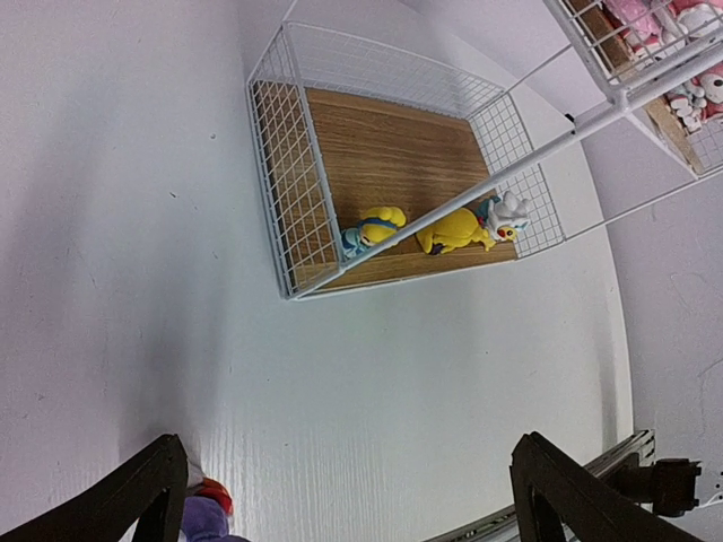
[request] What depth does the camera see the spot at pixel (298, 230) at (centimetres)? Leave out the unit.
[reply] 28.3
[request] Which is more close to camera, the spot at pixel (289, 54) or the spot at pixel (105, 405)?
[reply] spot at pixel (105, 405)
[request] Which of the spot at pixel (673, 154) and the spot at pixel (311, 388) is at the greater distance from the camera?
[reply] spot at pixel (311, 388)
